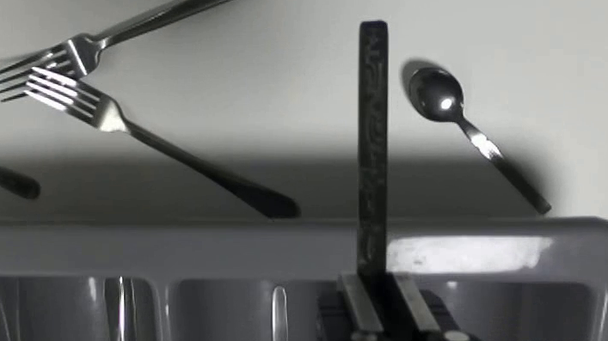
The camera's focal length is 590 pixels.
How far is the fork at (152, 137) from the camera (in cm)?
40.8
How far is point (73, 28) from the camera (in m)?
0.397
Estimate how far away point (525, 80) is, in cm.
37.7
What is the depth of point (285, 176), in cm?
41.4
